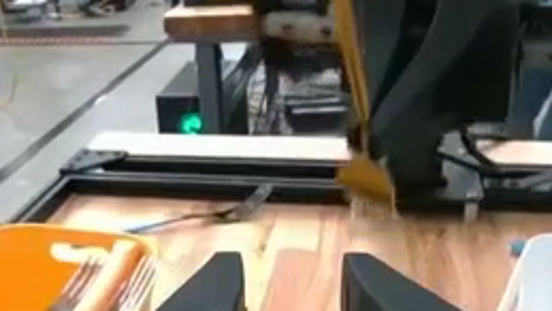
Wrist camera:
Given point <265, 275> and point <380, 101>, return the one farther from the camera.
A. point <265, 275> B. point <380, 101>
A.
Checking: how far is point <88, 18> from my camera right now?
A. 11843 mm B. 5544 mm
B.
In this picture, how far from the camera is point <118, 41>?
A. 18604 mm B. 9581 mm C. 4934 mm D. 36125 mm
C.
